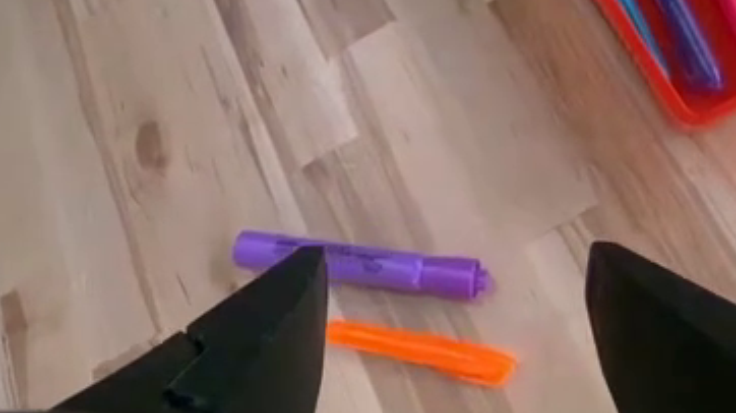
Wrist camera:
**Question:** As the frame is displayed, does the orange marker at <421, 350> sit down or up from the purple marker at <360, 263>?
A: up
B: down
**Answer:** B

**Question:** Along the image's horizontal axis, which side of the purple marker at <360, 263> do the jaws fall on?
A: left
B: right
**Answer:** B

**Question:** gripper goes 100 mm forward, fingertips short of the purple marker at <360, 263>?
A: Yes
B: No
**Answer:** A

